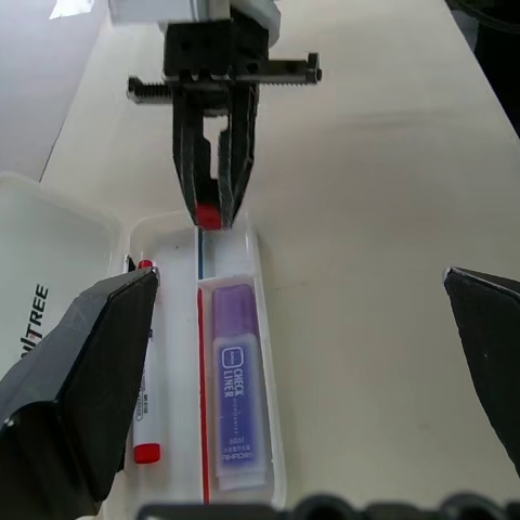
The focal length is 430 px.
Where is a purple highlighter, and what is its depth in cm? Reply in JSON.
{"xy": [239, 432], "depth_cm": 21.3}
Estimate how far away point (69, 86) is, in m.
0.453
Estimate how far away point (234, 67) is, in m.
0.220
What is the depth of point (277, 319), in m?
0.262
